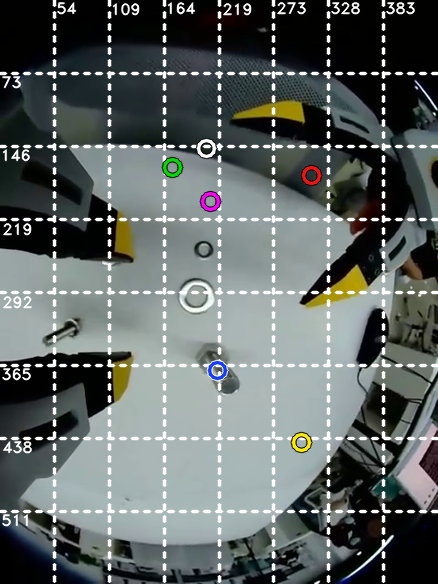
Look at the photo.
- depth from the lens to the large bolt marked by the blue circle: 15.3 cm
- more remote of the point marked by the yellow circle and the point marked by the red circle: The point marked by the yellow circle
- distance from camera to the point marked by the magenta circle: 18.7 cm
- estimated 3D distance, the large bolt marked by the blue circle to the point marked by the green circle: 21.0 cm
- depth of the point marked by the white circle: 18.1 cm
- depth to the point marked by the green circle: 17.4 cm
